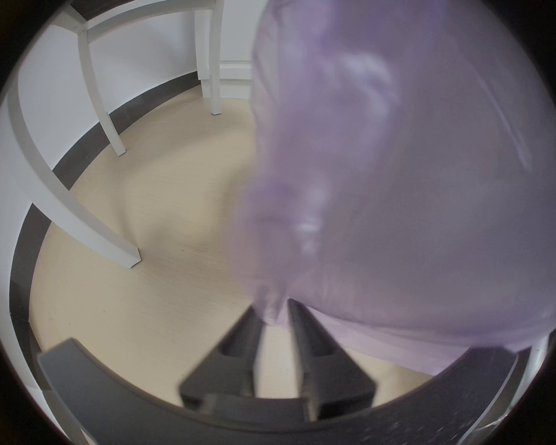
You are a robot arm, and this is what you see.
[request] What distance separates the spot at column 186, row 224 from the camera? A rough figure will do. Tell me briefly.
[reply] The estimated depth of the spot at column 186, row 224 from the camera is 21 cm.
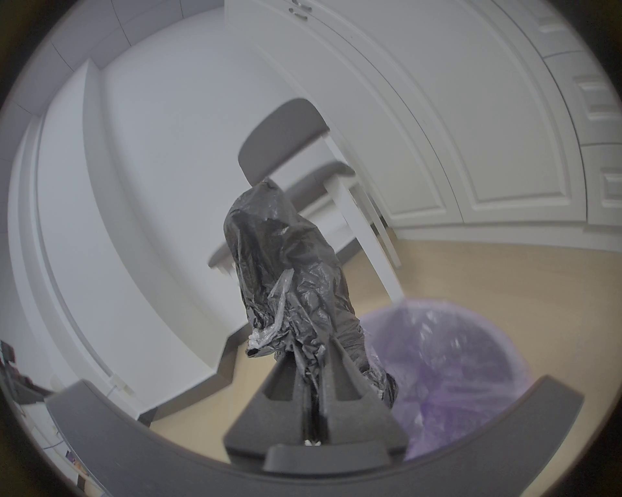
[request] What distance separates the spot at column 201, row 343 from the camera? A rough figure will do. Tell me briefly.
[reply] The estimated depth of the spot at column 201, row 343 from the camera is 60 cm.
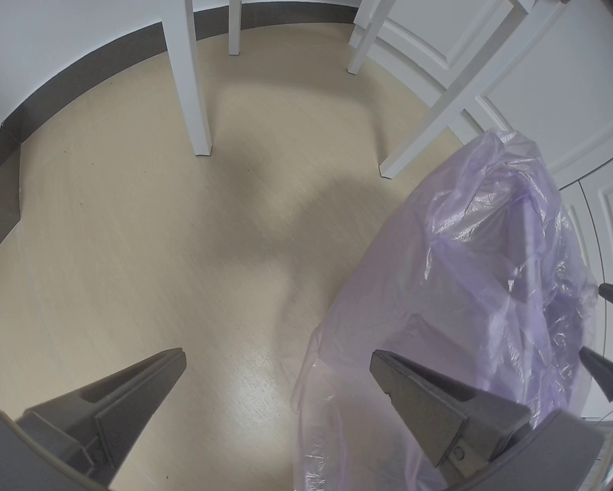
[request] What distance separates the spot at column 304, row 198 from the camera? A rough figure will do. Tell me briefly.
[reply] The estimated depth of the spot at column 304, row 198 from the camera is 31 cm.
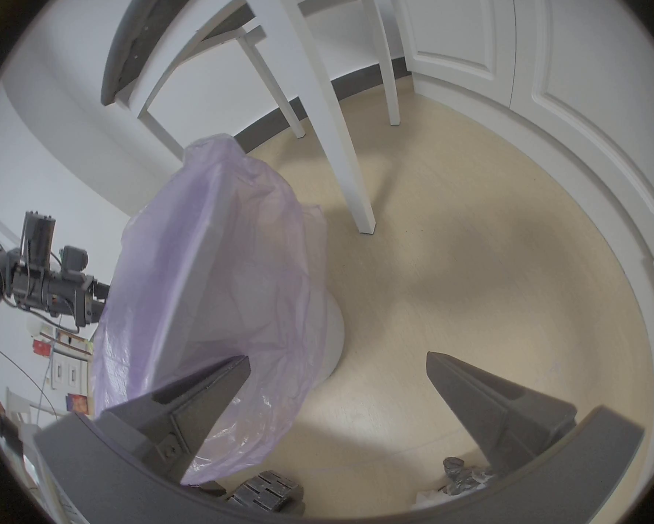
[request] What distance separates the spot at column 344, row 162 from the camera? A rough figure will do. Tell me briefly.
[reply] The estimated depth of the spot at column 344, row 162 from the camera is 20 cm.
